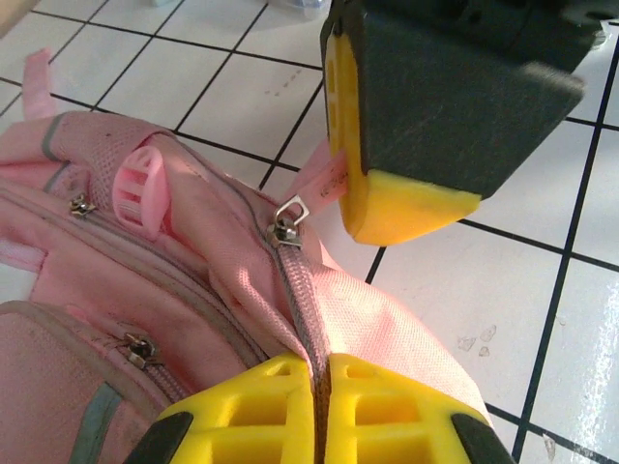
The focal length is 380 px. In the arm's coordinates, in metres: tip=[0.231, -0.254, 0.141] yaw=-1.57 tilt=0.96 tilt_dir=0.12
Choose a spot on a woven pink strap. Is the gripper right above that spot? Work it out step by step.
Woven pink strap: pixel (40, 105)
Spot straight below the gripper: (353, 407)
Offset right in the picture ≈ -0.287 m
Offset up in the picture ≈ 0.269 m
Picture right, in the arm's axes = (cos(yaw), sin(yaw)) = (cos(-1.57), sin(-1.57)) = (0.001, -1.000)
Picture up, in the arm's axes = (-sin(yaw), cos(yaw)) = (1.000, 0.001)
Move = offset right × picture right + offset up × picture up = -0.287 × (0.001, -1.000) + 0.269 × (1.000, 0.001) = (0.269, 0.287) m
New position = tip + move = (0.231, -0.254) + (0.269, 0.287) = (0.500, 0.033) m
Distance to move = √(0.269² + 0.287²) = 0.393 m
Lined up (within 0.02 m)? 0.393 ≥ 0.02, so no
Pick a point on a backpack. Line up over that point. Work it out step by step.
Backpack: pixel (179, 277)
Spot straight below the gripper: (353, 407)
Offset right in the picture ≈ -0.059 m
Offset up in the picture ≈ 0.042 m
Picture right, in the arm's axes = (cos(yaw), sin(yaw)) = (cos(-1.57), sin(-1.57)) = (0.001, -1.000)
Picture up, in the arm's axes = (-sin(yaw), cos(yaw)) = (1.000, 0.001)
Move = offset right × picture right + offset up × picture up = -0.059 × (0.001, -1.000) + 0.042 × (1.000, 0.001) = (0.042, 0.059) m
New position = tip + move = (0.231, -0.254) + (0.042, 0.059) = (0.273, -0.195) m
Distance to move = √(0.042² + 0.059²) = 0.072 m
Lined up before the move (within 0.02 m)? 0.072 ≥ 0.02, so no
